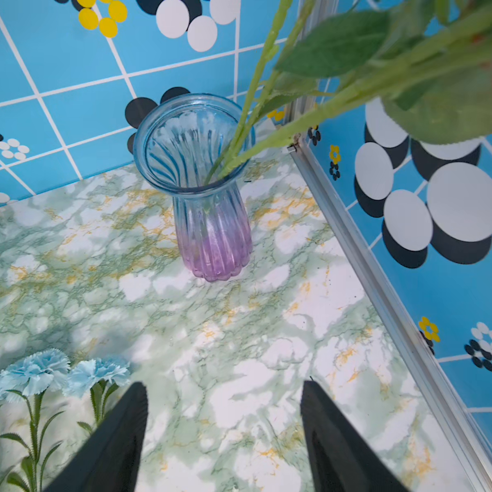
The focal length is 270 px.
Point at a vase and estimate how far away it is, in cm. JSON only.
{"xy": [186, 132], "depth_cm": 25.2}
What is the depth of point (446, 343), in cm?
35.7
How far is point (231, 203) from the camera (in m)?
0.294
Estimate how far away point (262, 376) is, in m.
0.348
